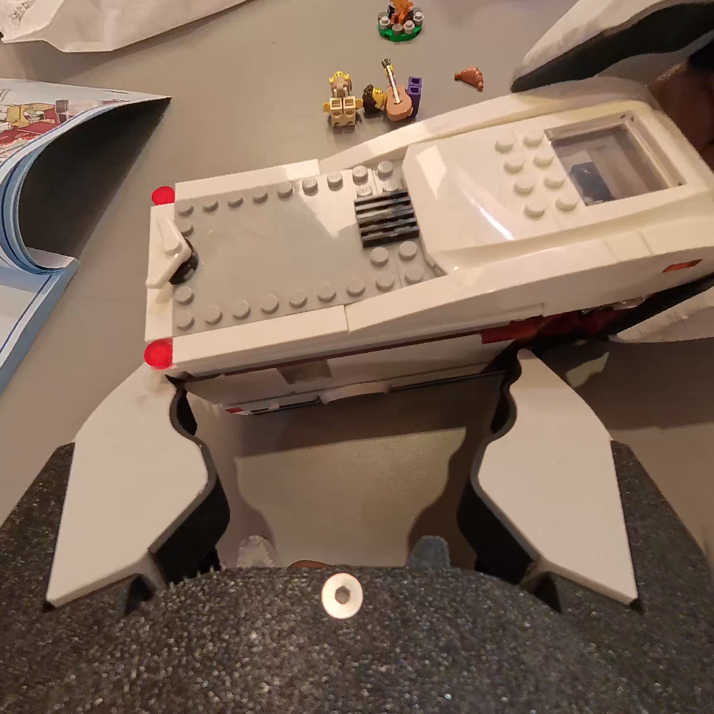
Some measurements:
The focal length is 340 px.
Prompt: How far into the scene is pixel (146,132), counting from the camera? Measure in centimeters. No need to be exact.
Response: About 23 cm.

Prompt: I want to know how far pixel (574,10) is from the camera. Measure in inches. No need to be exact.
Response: About 4 in.

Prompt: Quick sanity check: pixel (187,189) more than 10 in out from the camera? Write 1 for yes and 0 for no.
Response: 0

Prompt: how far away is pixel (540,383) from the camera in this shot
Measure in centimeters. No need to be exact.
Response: About 10 cm.

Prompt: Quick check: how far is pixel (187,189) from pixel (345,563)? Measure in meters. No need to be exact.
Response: About 0.15 m.

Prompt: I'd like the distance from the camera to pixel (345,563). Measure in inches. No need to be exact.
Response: About 5 in.

